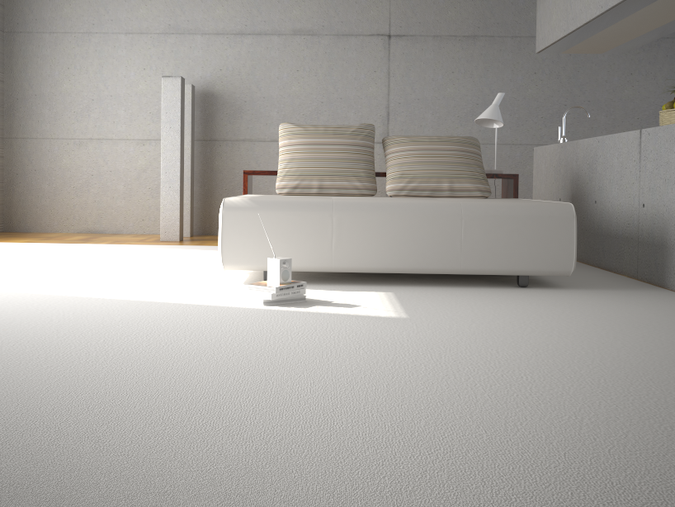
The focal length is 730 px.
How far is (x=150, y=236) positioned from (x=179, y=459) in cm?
662

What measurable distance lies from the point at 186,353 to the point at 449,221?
86.6 inches

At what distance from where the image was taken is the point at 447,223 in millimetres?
4396

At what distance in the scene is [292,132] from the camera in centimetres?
585

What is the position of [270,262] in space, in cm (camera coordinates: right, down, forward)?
(-35, 5, 379)

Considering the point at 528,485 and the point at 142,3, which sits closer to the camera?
the point at 528,485

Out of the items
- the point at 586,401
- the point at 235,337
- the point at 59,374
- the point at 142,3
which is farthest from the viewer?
the point at 142,3

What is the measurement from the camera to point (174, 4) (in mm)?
8104

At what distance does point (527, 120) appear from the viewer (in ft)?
27.3

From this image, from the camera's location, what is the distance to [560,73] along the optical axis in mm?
8266

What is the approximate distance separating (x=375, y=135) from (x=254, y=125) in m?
1.40

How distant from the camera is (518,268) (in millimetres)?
4435

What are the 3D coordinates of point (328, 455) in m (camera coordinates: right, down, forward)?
(-0.02, 0.46, 1.71)

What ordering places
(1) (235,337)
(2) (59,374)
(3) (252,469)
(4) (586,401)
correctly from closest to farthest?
(3) (252,469)
(4) (586,401)
(2) (59,374)
(1) (235,337)

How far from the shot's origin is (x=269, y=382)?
7.51 ft

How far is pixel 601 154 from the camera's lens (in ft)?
18.5

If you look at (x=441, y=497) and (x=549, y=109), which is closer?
(x=441, y=497)

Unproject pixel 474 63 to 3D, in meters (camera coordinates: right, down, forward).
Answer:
(1.56, -2.15, 8.24)

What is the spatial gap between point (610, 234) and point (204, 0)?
5.18 metres

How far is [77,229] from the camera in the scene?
27.3 ft

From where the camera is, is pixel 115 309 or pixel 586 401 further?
pixel 115 309

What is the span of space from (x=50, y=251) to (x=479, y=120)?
383 centimetres

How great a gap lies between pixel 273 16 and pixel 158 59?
1410 millimetres
